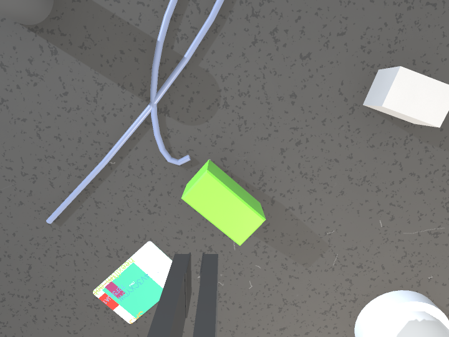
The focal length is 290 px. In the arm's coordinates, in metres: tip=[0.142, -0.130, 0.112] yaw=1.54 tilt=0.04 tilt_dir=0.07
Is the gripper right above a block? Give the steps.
Block: at (224, 203)
Where the gripper would land: (206, 205)
Error right in the picture ≈ 0.014 m
Error up in the picture ≈ 0.001 m
Picture right, in the arm's axes = (cos(yaw), sin(yaw)) = (cos(1.54), sin(1.54)) = (0.031, 1.000)
Picture up, in the arm's axes = (-sin(yaw), cos(yaw)) = (-1.000, 0.031)
Move = error right × picture right + error up × picture up = 0.014 × (0.031, 1.000) + 0.001 × (-1.000, 0.031) = (-0.001, 0.014) m
Target = tip + move = (0.142, -0.130) + (-0.001, 0.014) = (0.141, -0.116) m
Length of the move = √((-0.001)² + 0.014²) = 0.014 m
Lined up (within 0.02 m)? 0.014 < 0.02, so yes
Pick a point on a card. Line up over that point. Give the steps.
Card: at (136, 283)
Where the gripper would land: (206, 205)
Error right in the picture ≈ -0.075 m
Error up in the picture ≈ -0.100 m
Picture right, in the arm's axes = (cos(yaw), sin(yaw)) = (cos(1.54), sin(1.54)) = (0.031, 1.000)
Picture up, in the arm's axes = (-sin(yaw), cos(yaw)) = (-1.000, 0.031)
Move = error right × picture right + error up × picture up = -0.075 × (0.031, 1.000) + (-0.100) × (-1.000, 0.031) = (0.098, -0.078) m
Target = tip + move = (0.142, -0.130) + (0.098, -0.078) = (0.240, -0.208) m
Length of the move = √(0.098² + (-0.078)²) = 0.125 m
Lined up to begin with (within 0.02 m)? 0.125 ≥ 0.02, so no
